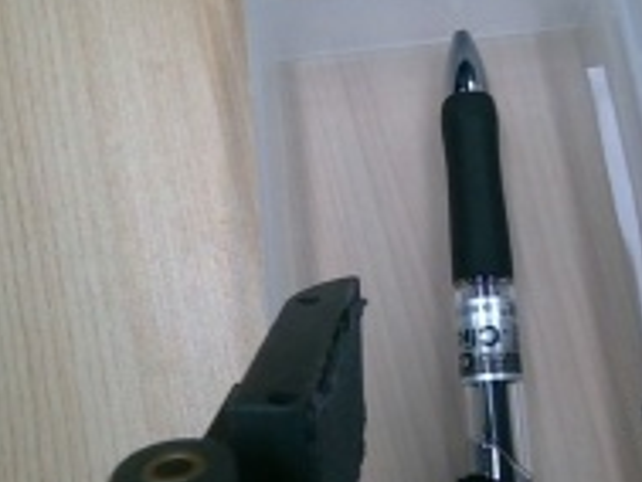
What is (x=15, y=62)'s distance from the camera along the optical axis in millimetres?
175

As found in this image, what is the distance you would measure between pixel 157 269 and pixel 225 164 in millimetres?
26

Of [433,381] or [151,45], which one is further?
[151,45]

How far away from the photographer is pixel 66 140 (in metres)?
0.168

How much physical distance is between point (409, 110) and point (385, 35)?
1.9cm

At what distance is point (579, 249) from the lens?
14.5 centimetres

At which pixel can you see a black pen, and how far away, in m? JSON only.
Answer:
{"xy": [484, 232], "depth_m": 0.141}

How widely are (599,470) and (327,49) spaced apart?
10.5 centimetres

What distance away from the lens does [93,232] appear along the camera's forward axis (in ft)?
0.527

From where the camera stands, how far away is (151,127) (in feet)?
0.545

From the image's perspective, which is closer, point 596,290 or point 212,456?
point 212,456

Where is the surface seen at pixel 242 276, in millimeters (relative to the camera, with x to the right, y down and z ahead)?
(-15, 7, 153)

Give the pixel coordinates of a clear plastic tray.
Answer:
[433, 8]

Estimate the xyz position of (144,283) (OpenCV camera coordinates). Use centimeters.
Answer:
(-3.5, 0.9, 15.6)

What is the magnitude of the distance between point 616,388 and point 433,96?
0.238ft

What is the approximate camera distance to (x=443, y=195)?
153 mm

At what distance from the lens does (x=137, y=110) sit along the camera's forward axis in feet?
0.551

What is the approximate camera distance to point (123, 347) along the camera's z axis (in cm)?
15.3

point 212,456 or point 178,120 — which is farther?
point 178,120
